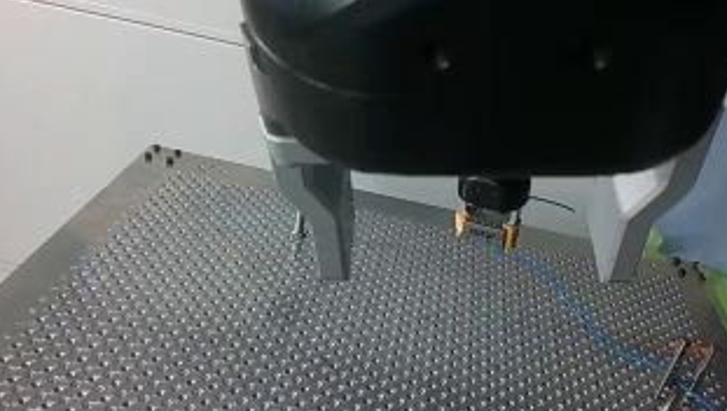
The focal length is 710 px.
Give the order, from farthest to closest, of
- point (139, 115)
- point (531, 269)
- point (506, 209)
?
point (139, 115)
point (531, 269)
point (506, 209)

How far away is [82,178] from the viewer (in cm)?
166.1

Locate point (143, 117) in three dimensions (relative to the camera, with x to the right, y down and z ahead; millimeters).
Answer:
(-461, -184, 1557)

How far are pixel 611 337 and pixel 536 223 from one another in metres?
0.64

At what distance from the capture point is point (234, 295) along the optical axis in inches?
30.83

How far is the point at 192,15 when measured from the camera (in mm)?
1510

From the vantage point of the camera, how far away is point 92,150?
1.62 metres

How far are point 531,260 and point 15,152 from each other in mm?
1240

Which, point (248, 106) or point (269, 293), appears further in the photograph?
point (248, 106)

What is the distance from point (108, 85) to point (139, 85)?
0.215 ft

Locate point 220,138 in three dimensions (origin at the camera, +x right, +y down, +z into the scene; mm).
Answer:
(-302, -141, 1552)

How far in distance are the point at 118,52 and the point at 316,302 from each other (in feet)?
3.04

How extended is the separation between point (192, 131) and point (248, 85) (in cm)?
17.3

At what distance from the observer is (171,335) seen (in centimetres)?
71.3

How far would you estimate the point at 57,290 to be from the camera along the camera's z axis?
29.36 inches

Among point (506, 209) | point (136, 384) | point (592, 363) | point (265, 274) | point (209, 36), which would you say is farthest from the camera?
point (209, 36)

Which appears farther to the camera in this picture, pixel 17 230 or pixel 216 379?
pixel 17 230

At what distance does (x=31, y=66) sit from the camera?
154.7 cm

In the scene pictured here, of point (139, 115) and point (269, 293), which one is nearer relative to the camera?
point (269, 293)

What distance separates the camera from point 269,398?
65.5 cm

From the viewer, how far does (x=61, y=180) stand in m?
1.68

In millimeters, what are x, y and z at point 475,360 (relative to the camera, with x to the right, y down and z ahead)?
(119, 165, 743)

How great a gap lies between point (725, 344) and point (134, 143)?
4.073 ft
